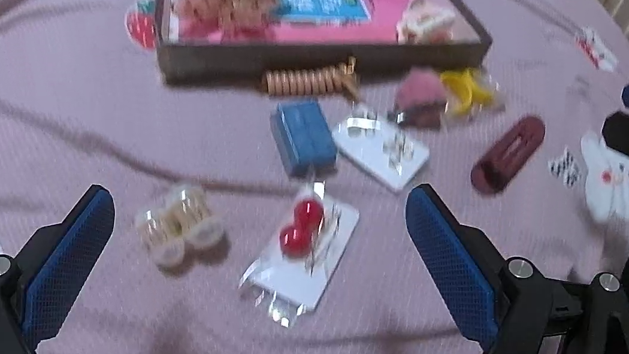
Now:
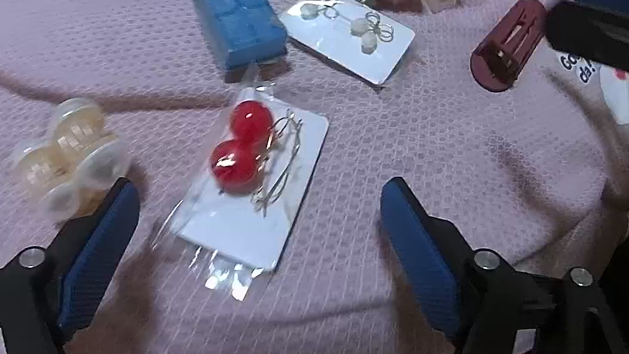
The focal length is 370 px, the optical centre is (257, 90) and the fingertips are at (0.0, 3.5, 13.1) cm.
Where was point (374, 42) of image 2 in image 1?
[398, 158]
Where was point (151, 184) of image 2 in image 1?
[233, 246]
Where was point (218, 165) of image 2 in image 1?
[284, 238]
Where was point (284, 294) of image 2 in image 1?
[318, 325]
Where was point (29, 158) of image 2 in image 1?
[150, 221]
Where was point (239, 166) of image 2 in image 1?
[298, 241]
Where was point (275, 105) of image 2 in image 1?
[325, 200]
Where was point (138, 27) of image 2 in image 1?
[226, 128]
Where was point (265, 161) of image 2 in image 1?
[315, 238]
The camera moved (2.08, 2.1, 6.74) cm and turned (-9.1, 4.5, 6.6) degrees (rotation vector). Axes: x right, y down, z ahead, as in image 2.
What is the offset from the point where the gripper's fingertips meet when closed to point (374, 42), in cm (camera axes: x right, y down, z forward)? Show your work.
Same point in image 1: (398, 158)
Lens distortion: too large to triangulate
Depth ≈ 17.2 cm
Right of the camera ≈ 5.7 cm
Down from the camera ≈ -2.4 cm
From the fingertips = (right, down, depth) − fingertips = (5.7, -2.4, 17.2) − (0.0, 3.5, 13.1) = (5.7, -5.9, 4.1) cm
Is that point where the fingertips would close? no
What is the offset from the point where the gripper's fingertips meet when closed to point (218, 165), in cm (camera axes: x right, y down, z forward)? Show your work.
Same point in image 1: (284, 238)
Lens distortion: too large to triangulate
Depth ≈ 12.5 cm
Right of the camera = (x − centre x) × depth / focal length = (218 − 257) × 12.5 / 370 = -1.3 cm
Down from the camera = (y − centre y) × depth / focal length = (165 − 90) × 12.5 / 370 = 2.5 cm
From the fingertips = (right, down, depth) − fingertips = (-1.3, 2.5, 12.5) − (0.0, 3.5, 13.1) = (-1.3, -1.0, -0.6) cm
Is that point where the fingertips would close? maybe
